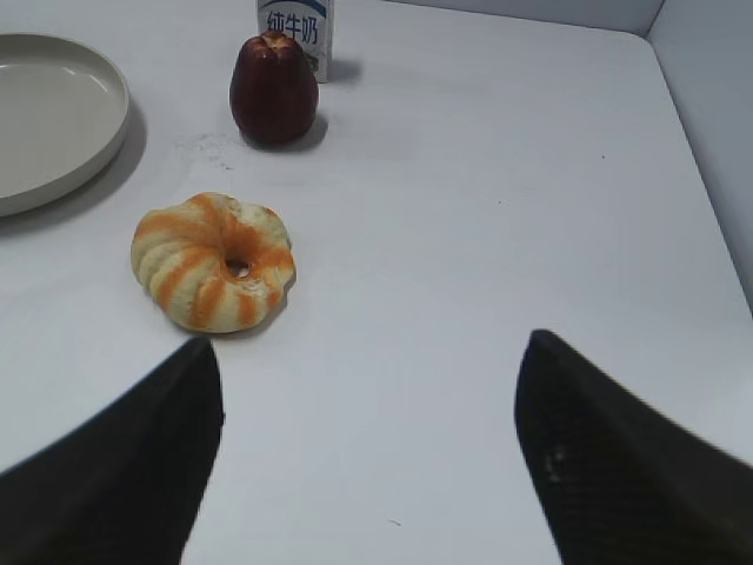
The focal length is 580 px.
How far ahead along the tool axis is the croissant from the TCP? Tell me briefly.
The croissant is 9.6 in ahead.

Please report the left/right offset of the croissant from the gripper. Tell me briefly.
Best guess: 3.9 in left.

